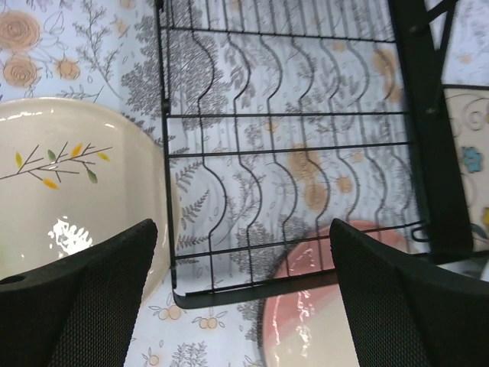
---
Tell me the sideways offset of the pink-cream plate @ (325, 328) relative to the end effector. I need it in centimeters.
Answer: 8.2 cm to the right.
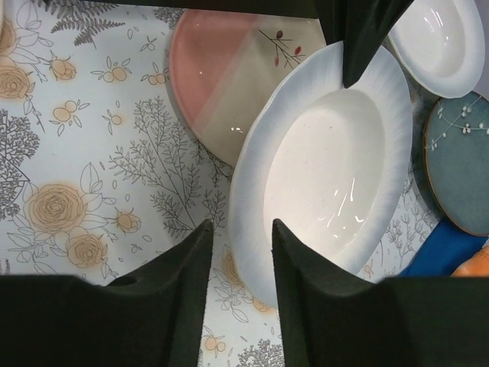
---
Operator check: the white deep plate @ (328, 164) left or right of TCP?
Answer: Right.
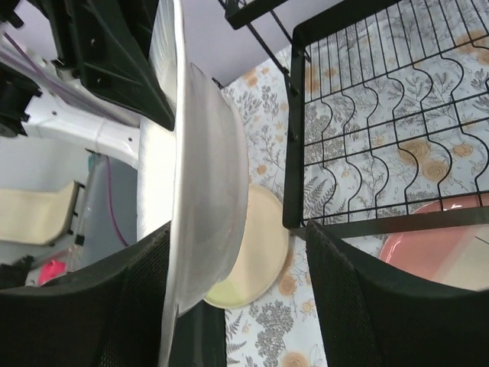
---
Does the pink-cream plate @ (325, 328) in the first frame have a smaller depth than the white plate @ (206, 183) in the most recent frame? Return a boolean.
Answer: False
